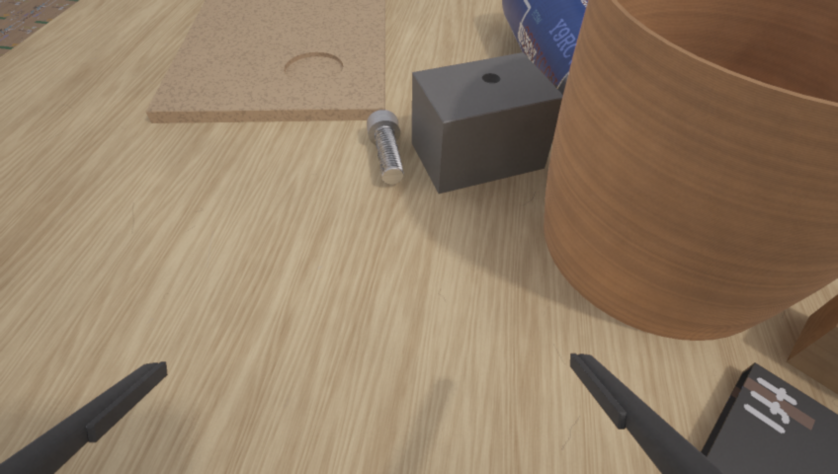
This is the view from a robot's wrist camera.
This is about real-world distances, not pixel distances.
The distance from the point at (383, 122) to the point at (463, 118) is 0.060 m.
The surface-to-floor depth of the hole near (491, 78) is 0.005 m.
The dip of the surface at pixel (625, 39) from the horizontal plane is 90 deg.
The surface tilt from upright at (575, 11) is 78 deg.
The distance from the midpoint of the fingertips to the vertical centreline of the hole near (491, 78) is 0.167 m.
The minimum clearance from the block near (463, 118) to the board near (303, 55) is 0.027 m.
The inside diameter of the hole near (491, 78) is 0.009 m.
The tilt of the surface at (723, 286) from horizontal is 85 deg.
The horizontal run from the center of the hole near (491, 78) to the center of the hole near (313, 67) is 0.127 m.
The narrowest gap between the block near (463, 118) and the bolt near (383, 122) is 0.006 m.
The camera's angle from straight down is 40 deg.
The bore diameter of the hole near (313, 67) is 0.039 m.
